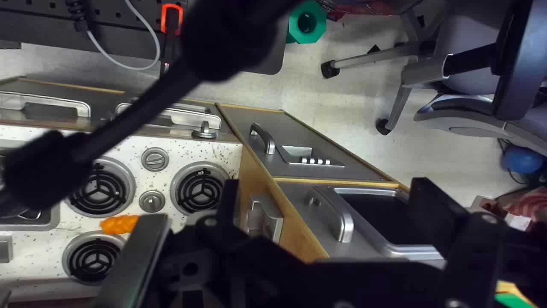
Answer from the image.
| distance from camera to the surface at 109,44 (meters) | 0.423 |
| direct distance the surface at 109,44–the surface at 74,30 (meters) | 0.044 |
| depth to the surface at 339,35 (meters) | 1.187 |
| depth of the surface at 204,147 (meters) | 0.664 |
